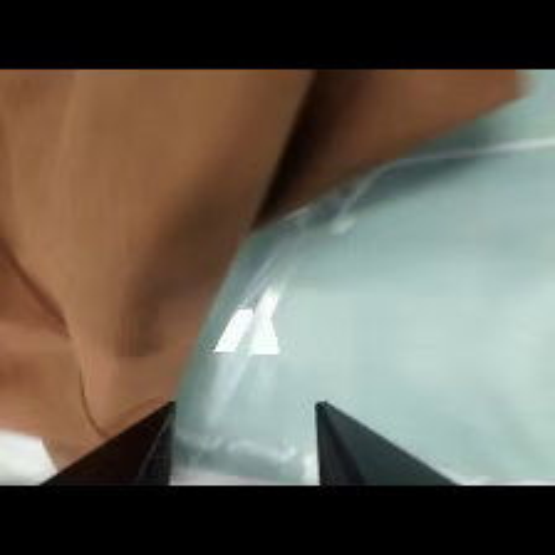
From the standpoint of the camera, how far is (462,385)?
19.8cm

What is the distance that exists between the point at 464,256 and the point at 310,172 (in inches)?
2.11

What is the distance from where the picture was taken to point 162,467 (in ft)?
0.571

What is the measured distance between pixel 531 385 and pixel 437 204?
0.069 m

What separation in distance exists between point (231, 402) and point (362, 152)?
134 millimetres

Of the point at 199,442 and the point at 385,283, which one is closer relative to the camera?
the point at 385,283

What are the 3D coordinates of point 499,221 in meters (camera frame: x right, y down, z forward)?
(0.074, -0.025, 0.162)

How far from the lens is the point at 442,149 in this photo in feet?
0.519

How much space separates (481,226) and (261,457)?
15.4 centimetres

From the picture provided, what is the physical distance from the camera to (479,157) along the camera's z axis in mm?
155

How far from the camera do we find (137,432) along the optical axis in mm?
164

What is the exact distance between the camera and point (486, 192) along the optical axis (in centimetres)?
15.9

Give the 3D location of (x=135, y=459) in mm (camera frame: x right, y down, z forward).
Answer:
(-27, 39, 145)

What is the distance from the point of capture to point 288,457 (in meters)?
0.262

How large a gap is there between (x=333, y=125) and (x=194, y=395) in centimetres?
14.8

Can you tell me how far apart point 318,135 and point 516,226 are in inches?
2.46

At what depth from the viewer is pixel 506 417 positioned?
0.197 m

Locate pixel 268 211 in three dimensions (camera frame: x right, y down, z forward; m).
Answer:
(0.009, -0.033, 0.193)

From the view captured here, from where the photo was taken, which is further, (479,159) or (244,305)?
(244,305)

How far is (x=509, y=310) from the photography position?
17.5 centimetres
